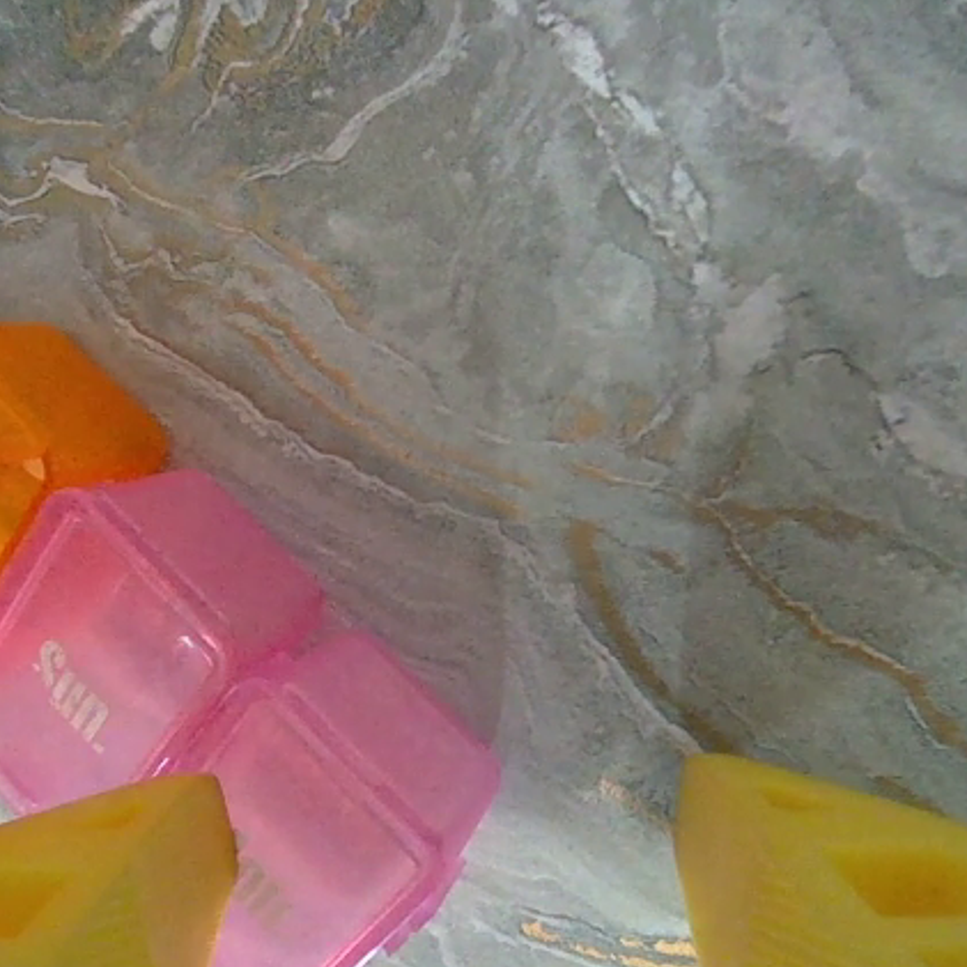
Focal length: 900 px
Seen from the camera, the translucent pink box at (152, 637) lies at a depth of 9.3 centimeters.
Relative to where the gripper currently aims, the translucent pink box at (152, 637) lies 3.1 centimeters left and 1.6 centimeters up.
